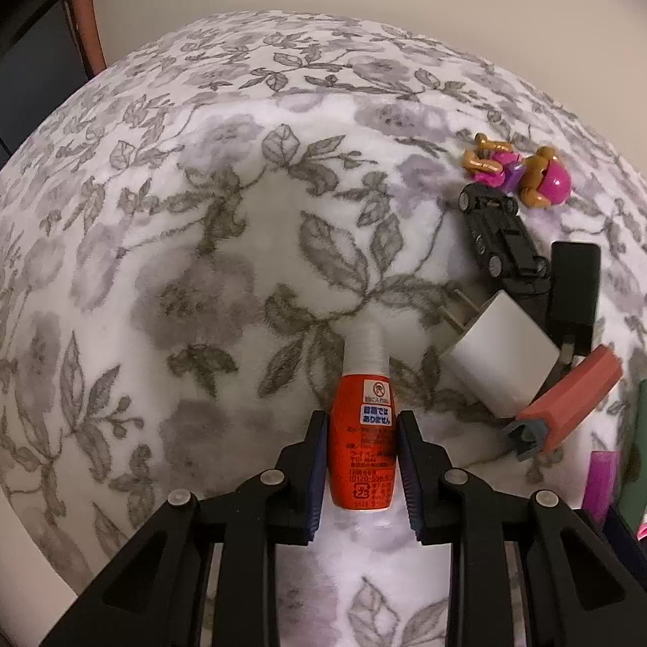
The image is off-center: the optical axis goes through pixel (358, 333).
Where in 3D space is the toy car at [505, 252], relative to the camera? Use the camera axes x right, y down, z forward and give the answer in cm.
Answer: (7.2, -4.4, 13.4)
What are the camera-frame x, y, z coordinates of the orange bottle, in cm? The axes are x right, y down, z forward.
Answer: (0.1, 3.5, 10.6)
camera frame is x right, y down, z forward. where is the white charger, in cm?
Answer: (6.0, 0.6, 11.8)
